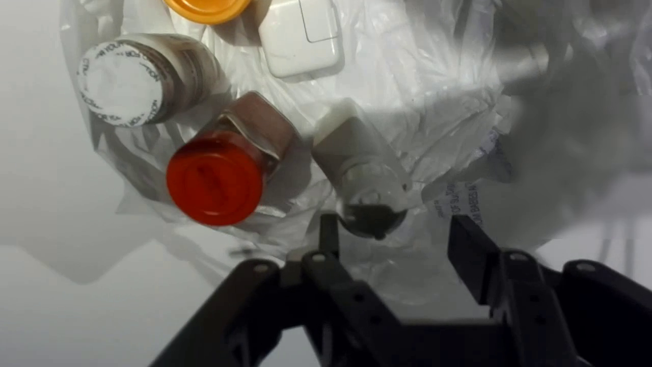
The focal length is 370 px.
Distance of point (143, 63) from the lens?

0.171 m

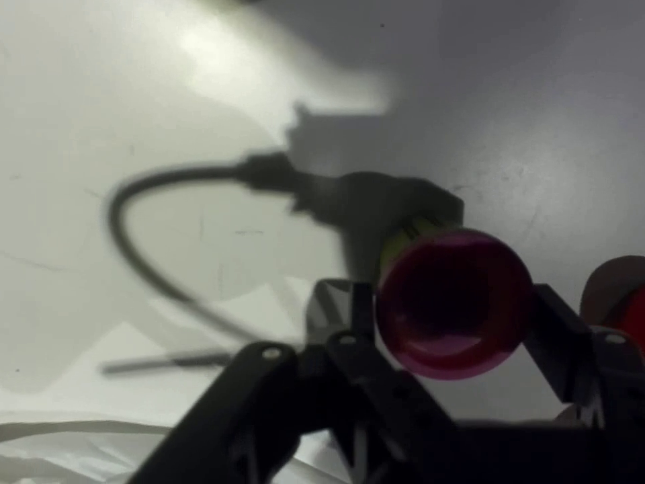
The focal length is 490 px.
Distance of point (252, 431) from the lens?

0.096 m

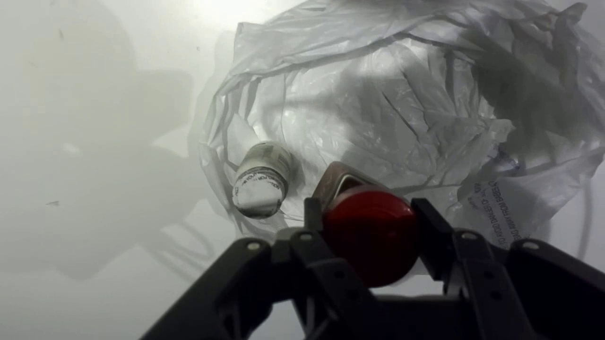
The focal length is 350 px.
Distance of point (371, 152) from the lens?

0.341 m

